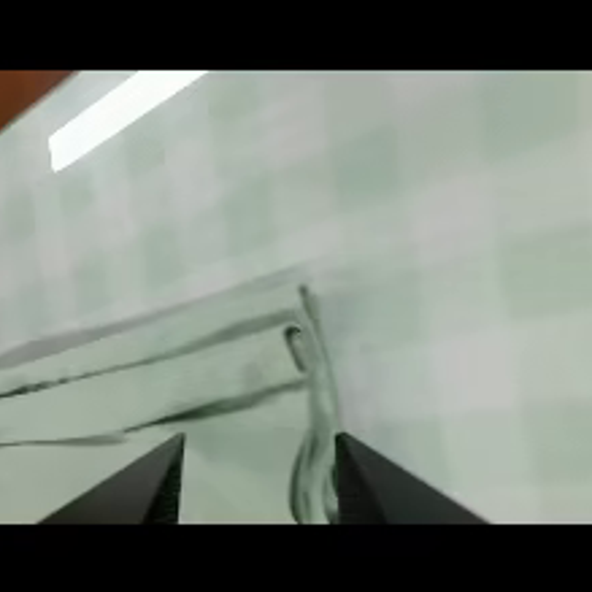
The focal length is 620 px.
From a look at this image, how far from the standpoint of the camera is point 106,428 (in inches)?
17.72

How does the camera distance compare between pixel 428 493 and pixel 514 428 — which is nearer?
pixel 428 493

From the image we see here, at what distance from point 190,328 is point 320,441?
0.113m

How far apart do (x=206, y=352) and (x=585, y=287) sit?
21.7 cm

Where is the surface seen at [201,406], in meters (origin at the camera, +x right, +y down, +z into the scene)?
(-0.062, 0.072, 0.398)

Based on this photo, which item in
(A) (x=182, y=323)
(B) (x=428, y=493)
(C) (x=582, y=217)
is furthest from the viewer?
(A) (x=182, y=323)

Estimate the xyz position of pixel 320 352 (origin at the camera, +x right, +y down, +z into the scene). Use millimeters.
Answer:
(14, 32, 349)

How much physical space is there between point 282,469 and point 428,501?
0.233 m

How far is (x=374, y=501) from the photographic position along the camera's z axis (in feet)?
0.500

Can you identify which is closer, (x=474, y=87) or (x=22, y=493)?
(x=474, y=87)

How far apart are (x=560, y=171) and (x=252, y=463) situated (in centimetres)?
23.2

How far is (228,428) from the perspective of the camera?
0.386 meters

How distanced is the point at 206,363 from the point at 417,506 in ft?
0.872

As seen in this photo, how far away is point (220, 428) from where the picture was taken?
390 mm

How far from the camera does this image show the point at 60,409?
47.9 centimetres

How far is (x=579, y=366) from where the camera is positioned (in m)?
0.281

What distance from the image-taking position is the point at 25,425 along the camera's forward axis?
0.508 m

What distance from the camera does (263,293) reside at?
36.8 centimetres

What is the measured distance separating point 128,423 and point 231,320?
126mm

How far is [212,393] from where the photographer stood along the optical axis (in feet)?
1.285

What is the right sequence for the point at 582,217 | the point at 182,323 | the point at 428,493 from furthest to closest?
the point at 182,323 > the point at 582,217 > the point at 428,493

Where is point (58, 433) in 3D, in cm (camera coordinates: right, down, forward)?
(-19.1, 11.1, 48.3)

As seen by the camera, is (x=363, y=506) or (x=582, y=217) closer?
(x=363, y=506)
